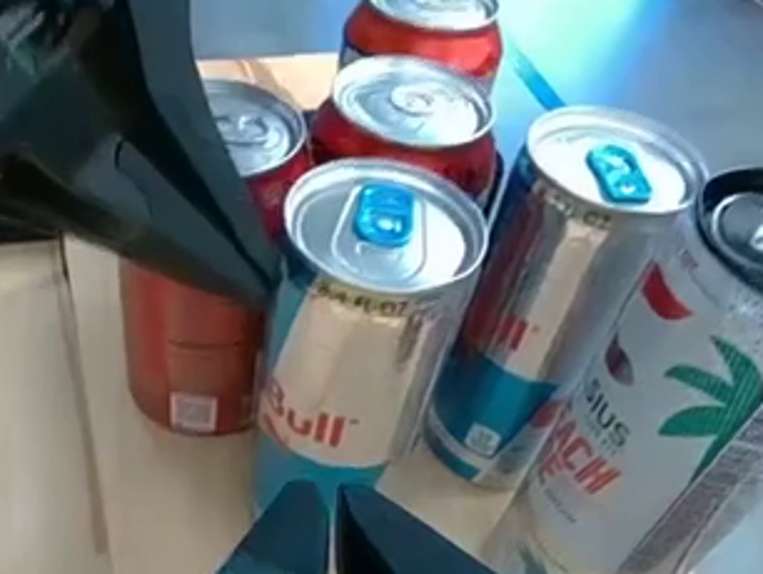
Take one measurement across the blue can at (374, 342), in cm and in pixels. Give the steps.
Actual size ≈ 4.6 cm
Edge pixels: (270, 328), (446, 352)
Size in the image = √((446 - 270)² + (352 - 328)²) = 178 px
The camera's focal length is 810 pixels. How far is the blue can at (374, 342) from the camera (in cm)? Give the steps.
Distance from the camera = focal length · actual size / size in the image = 810 · 4.6 / 178 = 20.9 cm
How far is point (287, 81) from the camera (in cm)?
58.5
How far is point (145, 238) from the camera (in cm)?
17.9
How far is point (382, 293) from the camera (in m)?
0.187
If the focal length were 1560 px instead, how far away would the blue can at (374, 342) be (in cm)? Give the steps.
Distance from the camera = focal length · actual size / size in the image = 1560 · 4.6 / 178 = 40.3 cm
